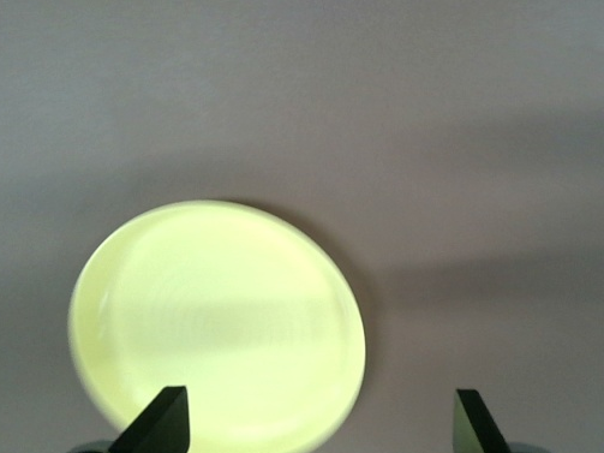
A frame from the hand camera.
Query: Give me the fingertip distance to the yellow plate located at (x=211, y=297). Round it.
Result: I estimate 0.15m.
